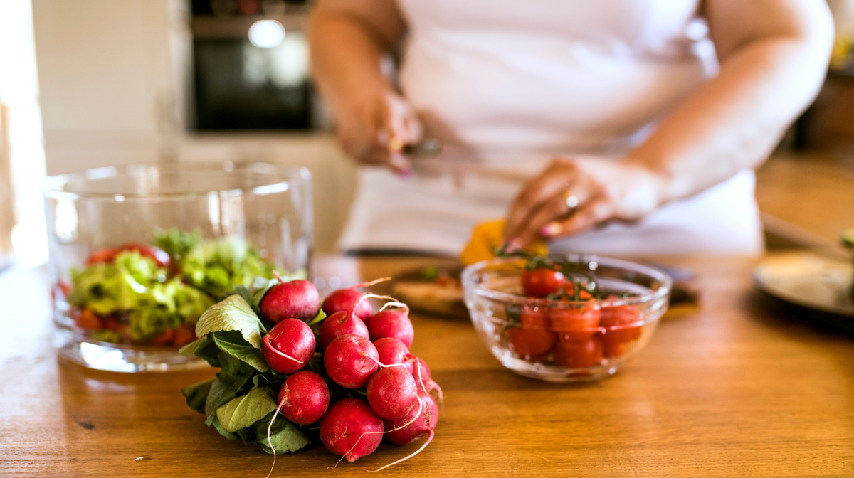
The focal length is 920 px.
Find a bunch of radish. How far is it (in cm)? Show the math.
Pixel: (349, 368)
Endpoints: (270, 289), (424, 445)
Size in pixels = √((424 - 270)² + (445 - 289)²) = 219 px
Real size ≈ 12.9 cm
Depth = focal length · real size / size in pixels = 920 · 12.9 / 219 = 54.2 cm
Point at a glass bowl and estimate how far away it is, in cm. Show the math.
Pixel: (184, 261)
Endpoints: (54, 304), (310, 184)
Size in pixels = √((310 - 54)² + (304 - 184)²) = 283 px
Real size ≈ 21.6 cm
Depth = focal length · real size / size in pixels = 920 · 21.6 / 283 = 70.2 cm
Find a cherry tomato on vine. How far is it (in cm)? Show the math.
Pixel: (619, 328)
Endpoints: (611, 356), (626, 306)
Size in pixels = √((626 - 611)² + (356 - 306)²) = 52 px
Real size ≈ 3.7 cm
Depth = focal length · real size / size in pixels = 920 · 3.7 / 52 = 65.5 cm
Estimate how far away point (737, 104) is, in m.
0.929
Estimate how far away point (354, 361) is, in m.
0.530
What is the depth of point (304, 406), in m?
0.531
